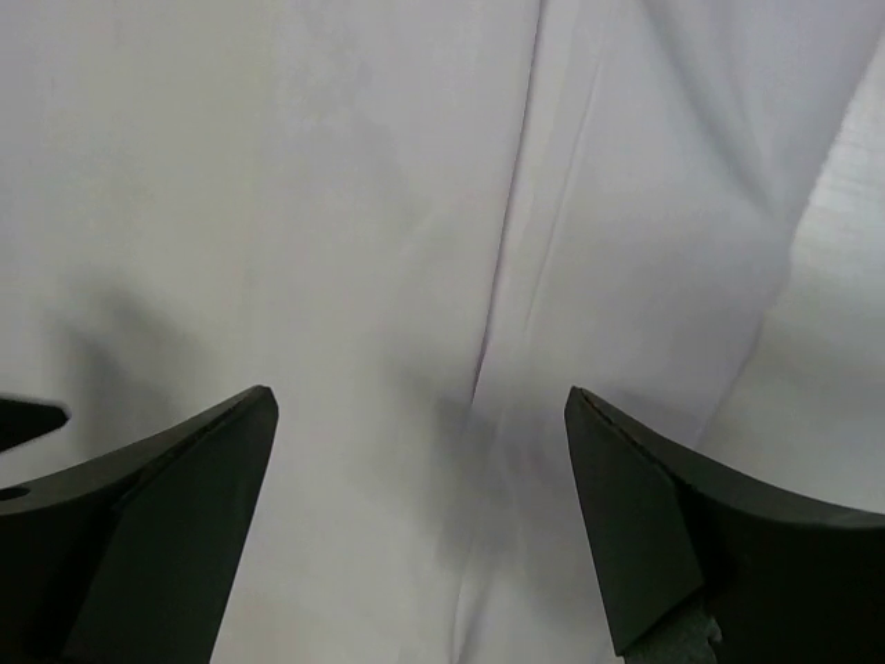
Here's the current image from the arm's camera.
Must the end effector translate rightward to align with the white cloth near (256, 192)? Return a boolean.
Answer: false
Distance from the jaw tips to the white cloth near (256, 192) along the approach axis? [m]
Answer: 0.135 m
